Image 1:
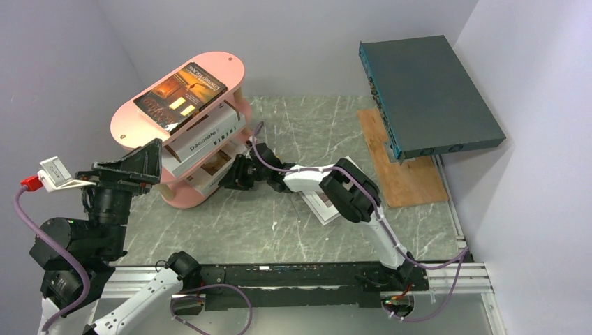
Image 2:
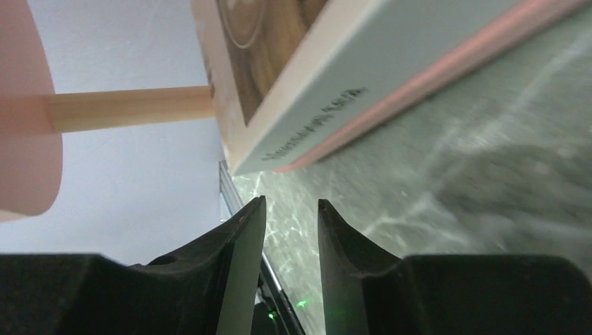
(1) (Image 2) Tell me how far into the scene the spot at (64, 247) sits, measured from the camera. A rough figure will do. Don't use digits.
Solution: Twenty-two inches
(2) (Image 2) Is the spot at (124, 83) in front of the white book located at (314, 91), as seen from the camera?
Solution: No
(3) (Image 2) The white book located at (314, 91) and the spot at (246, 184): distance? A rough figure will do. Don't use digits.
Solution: Fourteen inches
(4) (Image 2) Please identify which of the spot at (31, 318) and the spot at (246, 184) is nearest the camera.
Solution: The spot at (31, 318)
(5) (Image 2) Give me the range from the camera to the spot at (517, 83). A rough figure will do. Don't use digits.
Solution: Four inches
